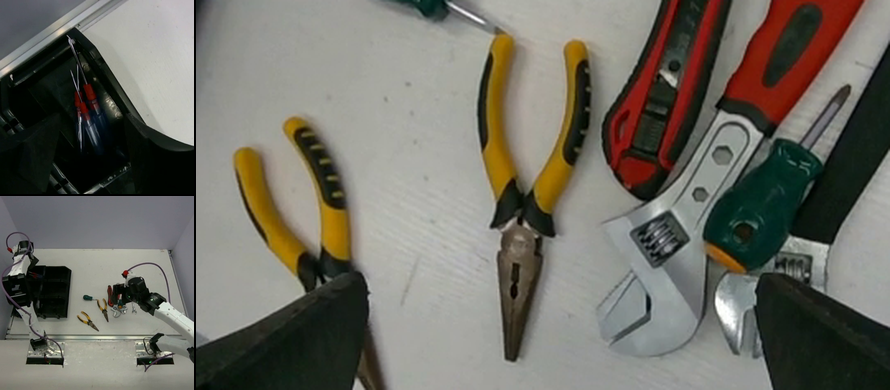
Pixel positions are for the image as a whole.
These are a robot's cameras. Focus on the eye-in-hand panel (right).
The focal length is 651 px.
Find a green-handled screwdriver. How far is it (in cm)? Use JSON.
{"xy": [766, 203], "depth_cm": 27.1}
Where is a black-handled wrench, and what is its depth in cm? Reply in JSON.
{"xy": [881, 121], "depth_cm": 28.1}
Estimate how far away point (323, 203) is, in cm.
34.8
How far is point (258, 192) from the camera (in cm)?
36.1
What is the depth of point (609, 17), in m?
0.320
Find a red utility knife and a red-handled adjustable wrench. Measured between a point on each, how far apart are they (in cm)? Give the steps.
Red utility knife: pixel (682, 30), depth ~ 29.6 cm
Red-handled adjustable wrench: pixel (774, 55), depth ~ 28.6 cm
Gap across the image ~ 4.1 cm
Depth gap = 29.6 - 28.6 = 1.0 cm
Straight-line distance = sqrt(gap across the image**2 + depth gap**2) = sqrt(4.1**2 + 1.0**2) = 4.2 cm
